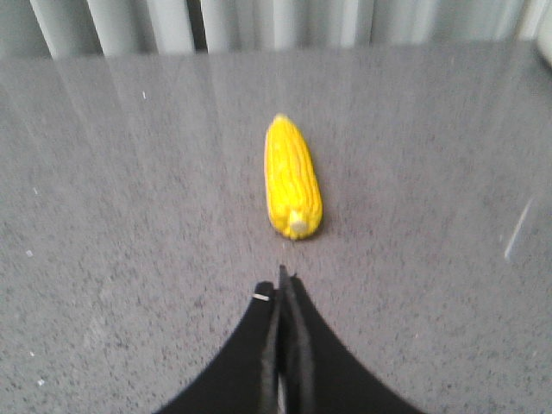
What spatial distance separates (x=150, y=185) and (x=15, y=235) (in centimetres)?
13.3

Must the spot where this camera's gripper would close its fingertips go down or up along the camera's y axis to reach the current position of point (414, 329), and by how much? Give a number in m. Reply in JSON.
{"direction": "down", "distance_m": 0.069}

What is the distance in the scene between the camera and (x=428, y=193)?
43.2 centimetres

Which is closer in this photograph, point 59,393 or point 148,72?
point 59,393

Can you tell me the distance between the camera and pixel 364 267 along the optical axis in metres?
0.368

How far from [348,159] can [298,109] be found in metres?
0.121

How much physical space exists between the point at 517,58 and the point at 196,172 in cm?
51.7

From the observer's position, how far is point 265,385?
68 millimetres

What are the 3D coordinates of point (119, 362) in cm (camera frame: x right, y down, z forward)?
(-11.3, 12.1, 31.3)

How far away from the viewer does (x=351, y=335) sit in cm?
32.2

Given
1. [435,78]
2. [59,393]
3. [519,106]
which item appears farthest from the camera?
[435,78]

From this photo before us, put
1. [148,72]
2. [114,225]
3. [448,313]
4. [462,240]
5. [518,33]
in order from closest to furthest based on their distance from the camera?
[448,313]
[462,240]
[114,225]
[148,72]
[518,33]

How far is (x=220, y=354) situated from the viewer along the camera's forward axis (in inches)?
3.08

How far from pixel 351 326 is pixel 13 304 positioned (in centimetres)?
27.4

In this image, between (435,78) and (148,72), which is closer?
(435,78)

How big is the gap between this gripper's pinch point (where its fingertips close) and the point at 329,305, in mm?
235

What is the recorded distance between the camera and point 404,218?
0.408 meters

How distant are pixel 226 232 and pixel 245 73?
1.051 feet

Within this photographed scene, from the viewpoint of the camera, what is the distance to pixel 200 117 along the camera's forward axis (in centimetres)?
55.1

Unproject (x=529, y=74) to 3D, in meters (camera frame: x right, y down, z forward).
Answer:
(0.362, -0.173, 0.605)

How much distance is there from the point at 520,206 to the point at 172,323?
0.340m

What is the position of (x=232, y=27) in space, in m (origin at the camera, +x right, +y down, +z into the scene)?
(-0.065, -0.272, 0.683)

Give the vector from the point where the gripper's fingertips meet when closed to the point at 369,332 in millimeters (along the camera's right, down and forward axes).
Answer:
(70, 71, 207)

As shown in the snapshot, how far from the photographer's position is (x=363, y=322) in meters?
0.330

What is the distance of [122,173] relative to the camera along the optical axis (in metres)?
0.471

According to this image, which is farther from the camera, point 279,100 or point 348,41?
point 348,41

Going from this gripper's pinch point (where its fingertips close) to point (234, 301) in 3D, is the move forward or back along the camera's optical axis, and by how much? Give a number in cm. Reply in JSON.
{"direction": "forward", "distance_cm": 23.1}
